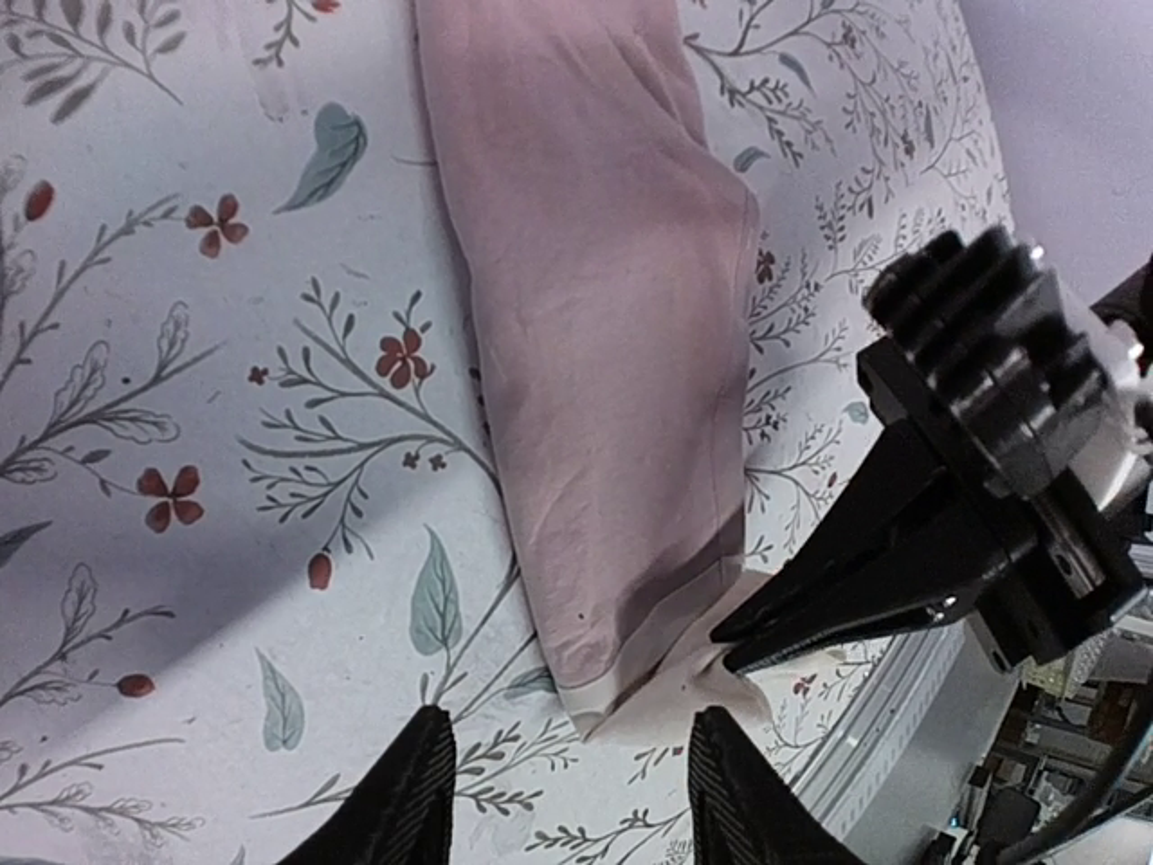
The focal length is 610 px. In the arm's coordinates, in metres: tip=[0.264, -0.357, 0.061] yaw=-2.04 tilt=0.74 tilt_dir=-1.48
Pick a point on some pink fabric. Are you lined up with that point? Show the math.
Pink fabric: pixel (606, 233)
Going straight down, the gripper lands at: (426, 626)
Gap right in the picture ≈ 0.047 m
Gap up in the picture ≈ 0.095 m
Picture right, in the arm's axes = (cos(yaw), sin(yaw)) = (cos(-2.04), sin(-2.04)) = (-0.452, -0.892)
Picture up, in the arm's axes = (-sin(yaw), cos(yaw)) = (0.892, -0.452)
Move = gap right × picture right + gap up × picture up = 0.047 × (-0.452, -0.892) + 0.095 × (0.892, -0.452) = (0.063, -0.085) m
Target = tip + move = (0.264, -0.357) + (0.063, -0.085) = (0.327, -0.442) m
Length of the move = √(0.063² + (-0.085)²) = 0.106 m
Lined up (within 0.02 m)? 0.106 ≥ 0.02, so no
